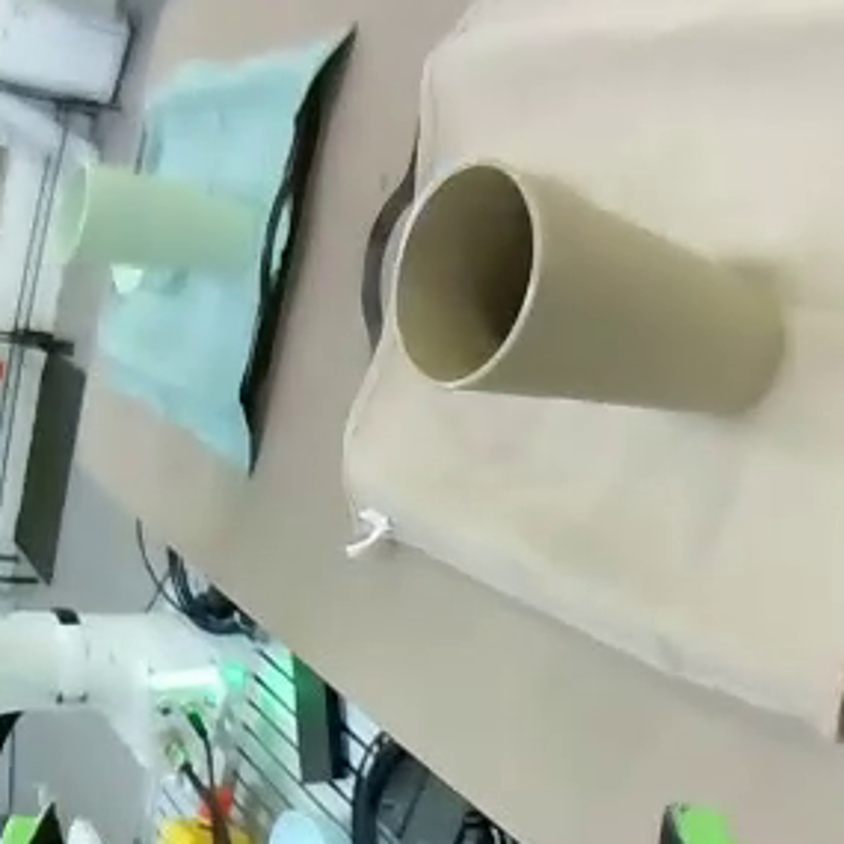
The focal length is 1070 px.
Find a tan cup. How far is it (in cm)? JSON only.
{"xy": [573, 324], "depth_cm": 36.8}
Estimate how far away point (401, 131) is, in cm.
72.2
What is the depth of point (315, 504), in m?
0.79
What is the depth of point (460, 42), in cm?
64.3
